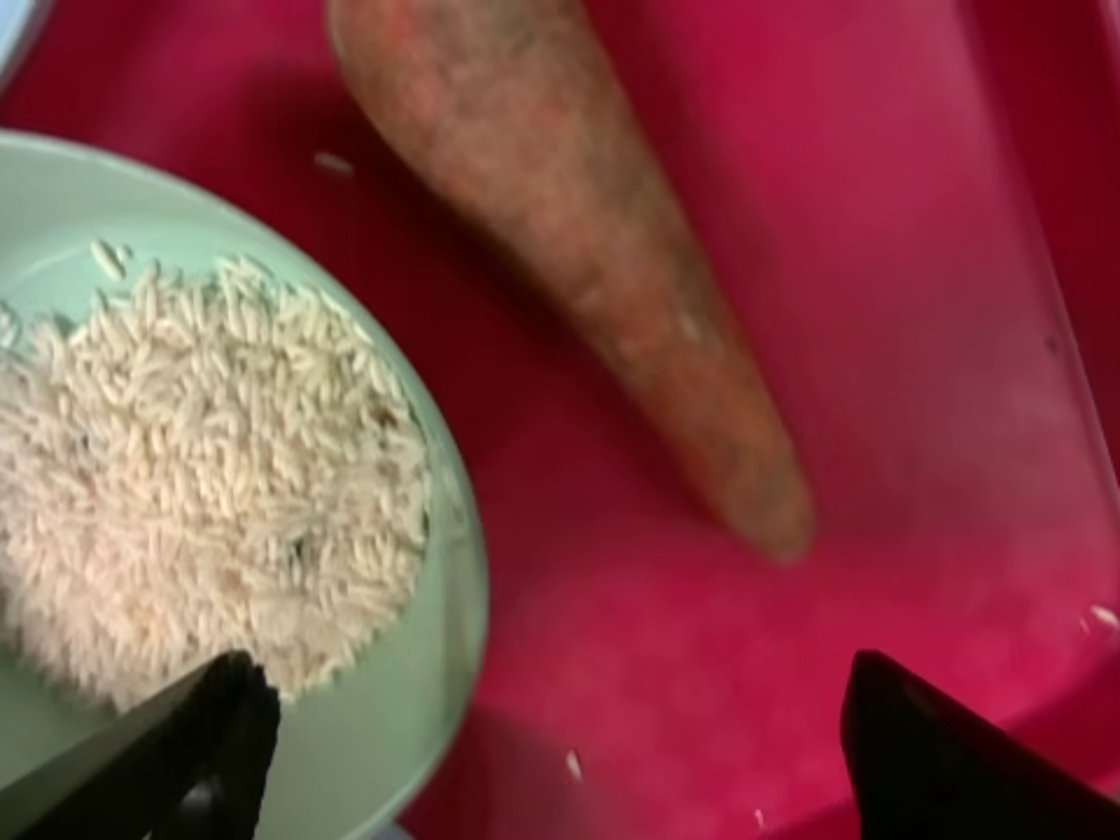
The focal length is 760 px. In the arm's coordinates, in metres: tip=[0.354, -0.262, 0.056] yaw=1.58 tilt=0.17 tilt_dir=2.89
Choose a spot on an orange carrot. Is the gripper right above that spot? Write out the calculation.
Orange carrot: at (582, 260)
Going straight down, the gripper lands at: (540, 502)
Error right in the image ≈ 0.005 m
Error up in the image ≈ 0.051 m
Image right, in the arm's axes = (cos(yaw), sin(yaw)) = (cos(1.58), sin(1.58)) = (-0.009, 1.000)
Image up, in the arm's axes = (-sin(yaw), cos(yaw)) = (-1.000, -0.009)
Move = error right × image right + error up × image up = 0.005 × (-0.009, 1.000) + 0.051 × (-1.000, -0.009) = (-0.051, 0.005) m
Target = tip + move = (0.354, -0.262) + (-0.051, 0.005) = (0.303, -0.257) m
Distance to move = √((-0.051)² + 0.005²) = 0.051 m
Lined up (within 0.02 m)? 0.051 ≥ 0.02, so no
